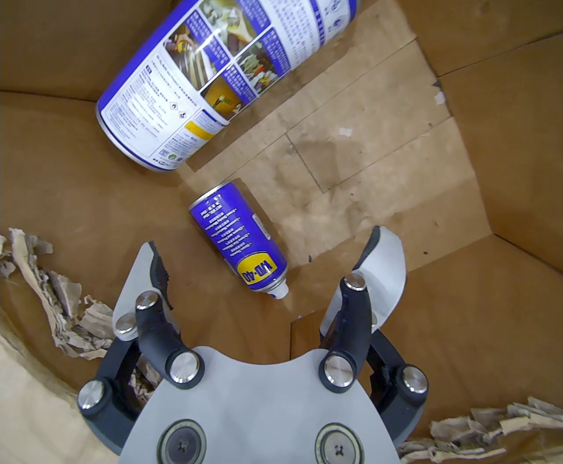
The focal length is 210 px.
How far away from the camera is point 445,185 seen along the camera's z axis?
0.544 ft

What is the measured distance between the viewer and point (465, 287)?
0.17 metres

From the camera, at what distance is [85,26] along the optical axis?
0.11 meters

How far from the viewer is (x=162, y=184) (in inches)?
6.99

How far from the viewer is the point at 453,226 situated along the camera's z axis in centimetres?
17.9

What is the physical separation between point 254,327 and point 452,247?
202 mm

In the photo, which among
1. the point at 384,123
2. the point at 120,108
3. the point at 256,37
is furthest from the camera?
the point at 384,123

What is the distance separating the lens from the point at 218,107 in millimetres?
127

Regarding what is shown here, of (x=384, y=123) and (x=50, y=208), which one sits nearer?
(x=50, y=208)

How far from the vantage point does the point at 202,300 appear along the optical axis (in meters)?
0.16

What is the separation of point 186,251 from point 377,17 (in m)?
0.22

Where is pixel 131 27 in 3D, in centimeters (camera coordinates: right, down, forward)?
(-8.7, -13.5, 13.0)

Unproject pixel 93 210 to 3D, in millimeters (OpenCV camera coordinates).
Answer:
(-101, -11, 125)

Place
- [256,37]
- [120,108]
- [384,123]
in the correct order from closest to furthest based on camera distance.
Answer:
[256,37] → [120,108] → [384,123]

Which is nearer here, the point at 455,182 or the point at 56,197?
the point at 56,197

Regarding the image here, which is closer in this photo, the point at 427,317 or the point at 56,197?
the point at 56,197

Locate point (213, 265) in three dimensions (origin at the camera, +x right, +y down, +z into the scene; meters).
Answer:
(-0.045, 0.032, 0.187)

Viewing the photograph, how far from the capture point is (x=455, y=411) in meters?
0.12

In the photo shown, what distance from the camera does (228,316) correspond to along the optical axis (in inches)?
6.95

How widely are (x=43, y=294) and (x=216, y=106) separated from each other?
0.12 meters

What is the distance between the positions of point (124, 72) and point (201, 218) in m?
0.10

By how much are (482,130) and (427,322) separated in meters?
0.15

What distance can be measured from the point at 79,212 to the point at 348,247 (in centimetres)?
20.4
